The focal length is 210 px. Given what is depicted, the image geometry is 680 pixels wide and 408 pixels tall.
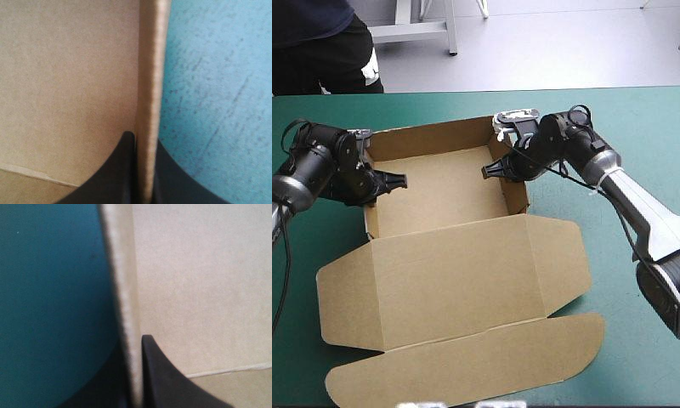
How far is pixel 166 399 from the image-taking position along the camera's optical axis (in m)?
0.06

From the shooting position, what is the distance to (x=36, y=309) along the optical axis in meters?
0.23

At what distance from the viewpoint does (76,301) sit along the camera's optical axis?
0.23 metres

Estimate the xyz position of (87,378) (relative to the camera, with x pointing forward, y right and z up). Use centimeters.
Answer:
(23.8, -5.3, -9.4)

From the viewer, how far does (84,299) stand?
0.748 ft

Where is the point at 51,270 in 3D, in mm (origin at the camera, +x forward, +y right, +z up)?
(225, -88, 27)

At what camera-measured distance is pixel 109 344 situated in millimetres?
234

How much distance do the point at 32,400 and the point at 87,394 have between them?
220 millimetres

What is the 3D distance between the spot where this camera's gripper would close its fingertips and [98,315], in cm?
11.8

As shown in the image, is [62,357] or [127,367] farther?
[62,357]

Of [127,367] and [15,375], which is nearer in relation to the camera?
[127,367]

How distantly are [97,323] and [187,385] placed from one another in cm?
17.2

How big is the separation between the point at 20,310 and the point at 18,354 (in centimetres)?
4.9

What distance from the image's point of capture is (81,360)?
0.24 metres

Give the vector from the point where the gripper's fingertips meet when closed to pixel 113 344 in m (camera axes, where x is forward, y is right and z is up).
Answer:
(0.114, -0.025, -0.023)

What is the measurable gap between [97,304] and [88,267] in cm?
4.2

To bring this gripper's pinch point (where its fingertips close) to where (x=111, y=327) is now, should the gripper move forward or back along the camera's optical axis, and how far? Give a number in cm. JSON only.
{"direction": "forward", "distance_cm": 11.2}

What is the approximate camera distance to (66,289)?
0.744ft

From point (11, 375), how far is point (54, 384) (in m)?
0.05

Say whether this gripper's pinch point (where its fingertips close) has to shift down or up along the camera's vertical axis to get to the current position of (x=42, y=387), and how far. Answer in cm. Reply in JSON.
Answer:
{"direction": "down", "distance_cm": 7.3}

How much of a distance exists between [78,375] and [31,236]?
0.16 metres

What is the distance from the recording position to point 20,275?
22.5 cm

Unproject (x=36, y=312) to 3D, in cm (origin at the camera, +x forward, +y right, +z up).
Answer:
(23.0, -10.6, -1.8)

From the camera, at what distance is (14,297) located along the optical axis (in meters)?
0.23

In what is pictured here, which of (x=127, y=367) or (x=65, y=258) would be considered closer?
(x=127, y=367)
